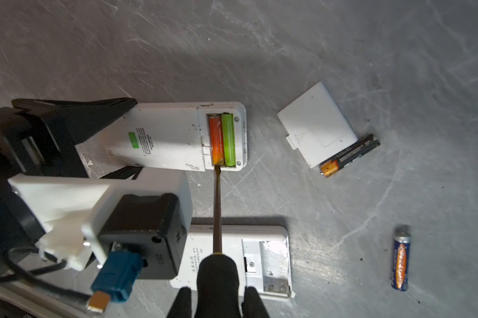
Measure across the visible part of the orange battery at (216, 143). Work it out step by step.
True size ≈ 4.0 cm
Edge pixels: (214, 114), (219, 165)
Size in pixels = √((219 - 214)² + (165 - 114)²) = 51 px
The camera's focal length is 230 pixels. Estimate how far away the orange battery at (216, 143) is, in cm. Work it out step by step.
Distance from the camera = focal length × true size / size in pixels = 230 × 4.0 / 51 = 18.0 cm
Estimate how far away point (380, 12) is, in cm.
15.4
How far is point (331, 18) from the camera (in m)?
0.16
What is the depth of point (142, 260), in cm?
10.0
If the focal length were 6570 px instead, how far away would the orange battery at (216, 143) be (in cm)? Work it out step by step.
Distance from the camera = focal length × true size / size in pixels = 6570 × 4.0 / 51 = 515.3 cm
